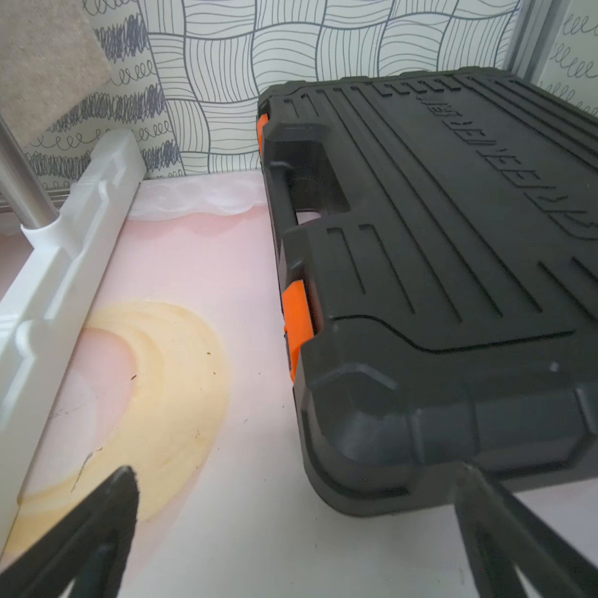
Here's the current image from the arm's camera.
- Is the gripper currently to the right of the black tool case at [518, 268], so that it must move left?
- Nope
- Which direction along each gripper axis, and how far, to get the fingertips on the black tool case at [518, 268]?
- 104 mm right; 27 mm up; 83 mm forward
